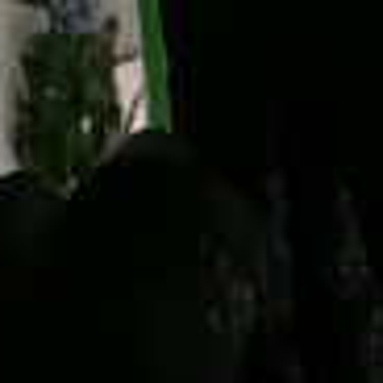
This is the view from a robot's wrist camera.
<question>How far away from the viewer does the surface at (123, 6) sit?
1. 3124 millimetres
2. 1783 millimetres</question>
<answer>1. 3124 millimetres</answer>
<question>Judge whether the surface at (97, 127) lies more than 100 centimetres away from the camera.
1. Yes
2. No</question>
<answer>1. Yes</answer>
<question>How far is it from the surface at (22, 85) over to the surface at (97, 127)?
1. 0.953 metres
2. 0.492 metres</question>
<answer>2. 0.492 metres</answer>
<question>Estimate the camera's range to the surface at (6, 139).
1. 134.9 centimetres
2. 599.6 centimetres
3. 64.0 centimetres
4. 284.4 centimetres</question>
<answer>4. 284.4 centimetres</answer>
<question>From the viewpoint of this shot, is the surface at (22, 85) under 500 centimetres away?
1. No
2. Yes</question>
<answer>2. Yes</answer>
